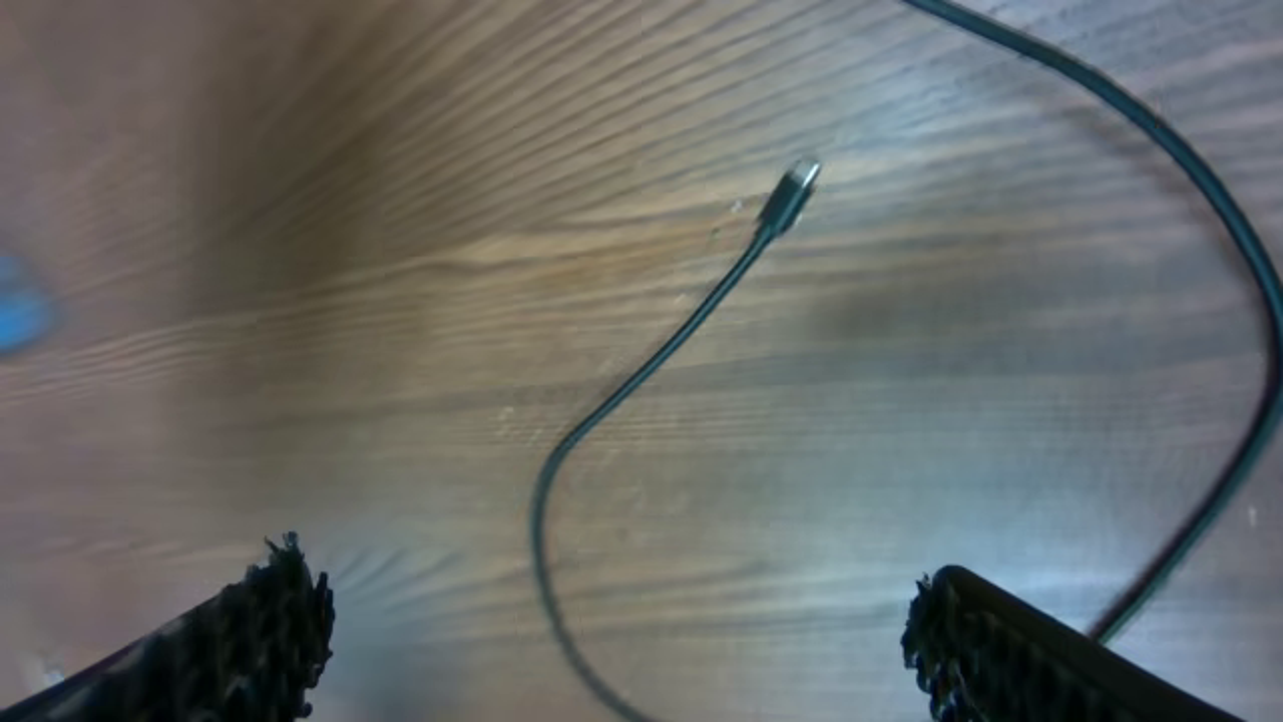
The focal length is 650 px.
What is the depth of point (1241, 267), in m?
0.19
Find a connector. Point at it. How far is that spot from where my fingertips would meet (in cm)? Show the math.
Where the fingertips would meet: at (634, 597), depth ≈ 9.5 cm
Connector: at (790, 193), depth ≈ 23.8 cm
Forward = object depth - fingertip depth = 23.8 - 9.5 = 14.3 cm
Right of the fingertips ≈ 5.7 cm
Down from the fingertips ≈ -9.5 cm
Total distance = sqrt(forward^2 + right^2 + down^2) = sqrt(14.3^2 + 5.7^2 + (-9.5)^2) = 18.1 cm
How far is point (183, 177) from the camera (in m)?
0.39
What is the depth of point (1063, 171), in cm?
20.2
